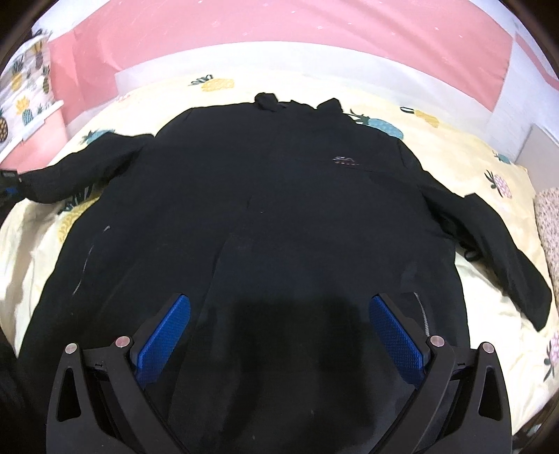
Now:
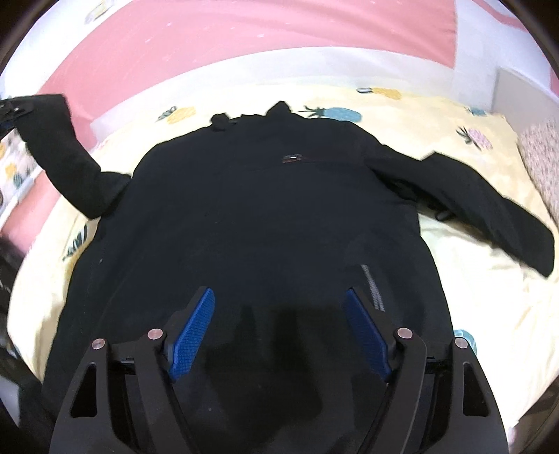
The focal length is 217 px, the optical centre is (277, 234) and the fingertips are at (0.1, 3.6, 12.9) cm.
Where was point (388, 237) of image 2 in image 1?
[435, 268]
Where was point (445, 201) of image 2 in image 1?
[480, 244]
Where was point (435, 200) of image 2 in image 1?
[472, 241]
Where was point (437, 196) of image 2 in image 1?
[475, 237]
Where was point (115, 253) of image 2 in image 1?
[126, 222]
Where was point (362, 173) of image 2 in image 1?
[414, 196]
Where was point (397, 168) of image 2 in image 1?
[446, 201]
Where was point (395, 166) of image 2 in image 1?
[444, 198]
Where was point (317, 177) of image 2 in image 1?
[372, 189]
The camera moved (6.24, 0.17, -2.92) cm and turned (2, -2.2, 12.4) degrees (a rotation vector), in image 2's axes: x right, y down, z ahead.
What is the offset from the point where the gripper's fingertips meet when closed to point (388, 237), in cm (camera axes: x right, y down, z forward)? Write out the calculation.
Match in image 1: (435, 268)
Lens distortion: too large to triangulate
Estimated depth ≈ 20.4 cm
Right of the camera ≈ 11.6 cm
Down from the camera ≈ 0.3 cm
Offset = (right, down, depth) - fingertips = (11.6, 0.3, 20.4) - (0.1, 3.6, 12.9) = (11.5, -3.3, 7.5) cm
If I closed now, would that point be between the fingertips? no
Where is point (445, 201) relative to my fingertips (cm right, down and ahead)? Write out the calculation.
Match in image 1: (480, 244)
Lens distortion: too large to triangulate
Estimated depth ≈ 20.9 cm
Right of the camera ≈ 21.3 cm
Down from the camera ≈ -4.2 cm
Offset = (right, down, depth) - fingertips = (21.3, -4.2, 20.9) - (0.1, 3.6, 12.9) = (21.2, -7.8, 8.0) cm
If I closed now, would that point be between the fingertips? no
